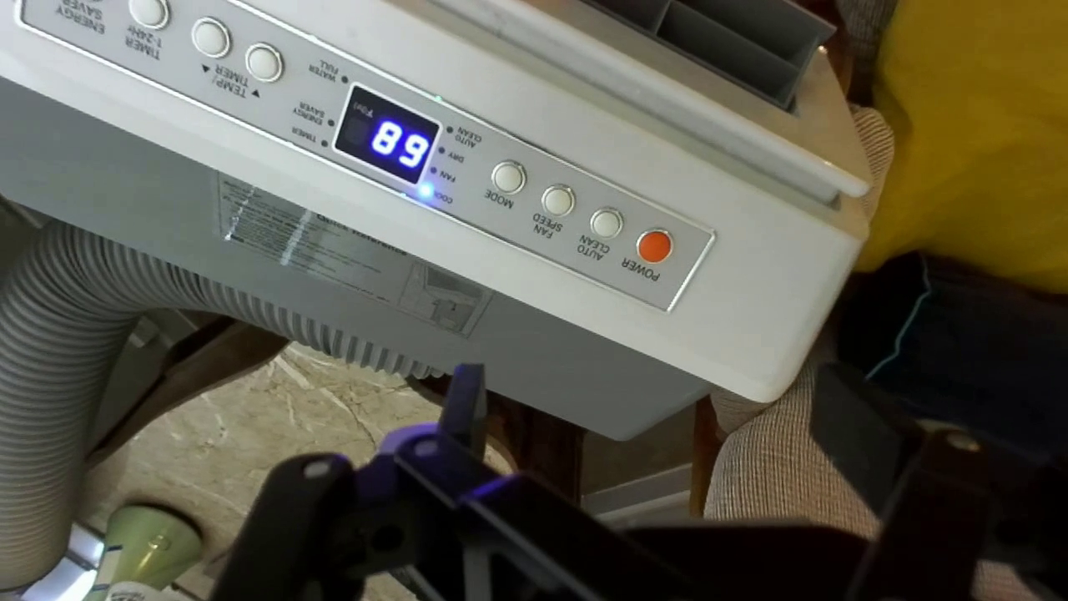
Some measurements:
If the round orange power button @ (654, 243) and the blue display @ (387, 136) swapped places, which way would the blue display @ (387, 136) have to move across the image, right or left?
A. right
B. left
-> A
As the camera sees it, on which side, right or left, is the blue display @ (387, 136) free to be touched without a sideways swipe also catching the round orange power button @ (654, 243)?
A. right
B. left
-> B
